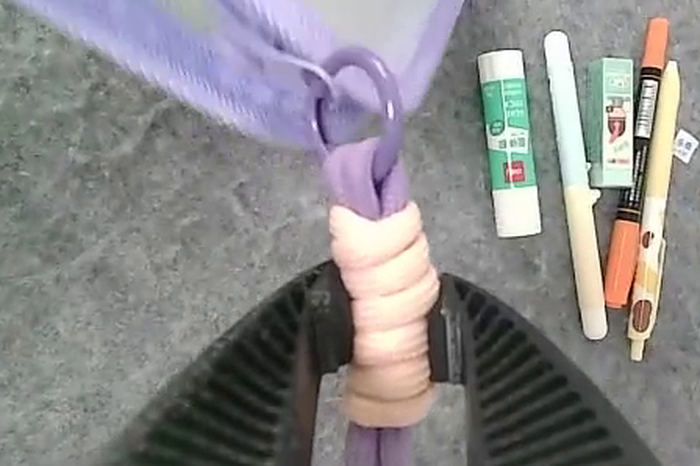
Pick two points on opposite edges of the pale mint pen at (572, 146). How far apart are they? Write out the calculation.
Real size: about 14.2 cm
Endpoints: (558, 32), (598, 339)
Size in pixels = sqrt((598 - 558)^2 + (339 - 32)^2) = 310 px
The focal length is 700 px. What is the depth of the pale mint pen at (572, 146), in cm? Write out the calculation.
Distance = focal length * real size / size in pixels = 700 * 14.2 / 310 = 32.1 cm
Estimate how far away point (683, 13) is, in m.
0.355
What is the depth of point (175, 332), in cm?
27.8
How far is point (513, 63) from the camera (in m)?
0.307
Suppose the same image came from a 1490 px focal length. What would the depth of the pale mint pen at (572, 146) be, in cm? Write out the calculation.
Distance = focal length * real size / size in pixels = 1490 * 14.2 / 310 = 68.3 cm
